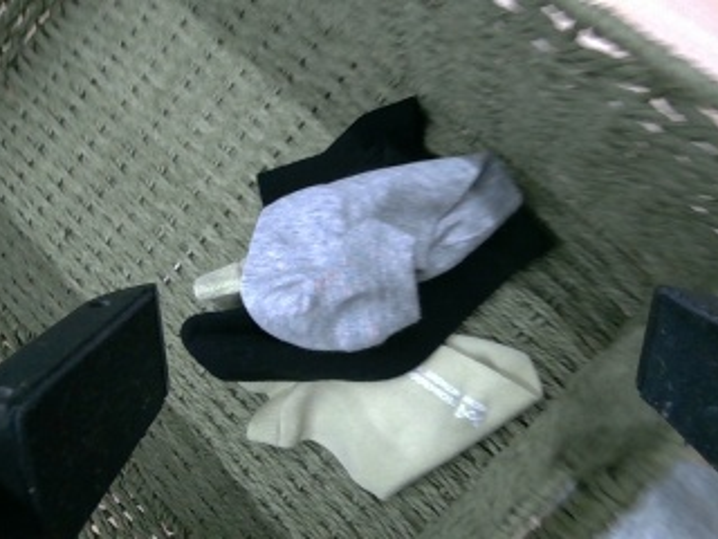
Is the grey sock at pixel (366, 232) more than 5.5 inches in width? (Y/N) N.
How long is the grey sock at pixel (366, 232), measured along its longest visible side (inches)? About 4.3 inches.
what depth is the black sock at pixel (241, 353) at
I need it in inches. About 7.7 inches.
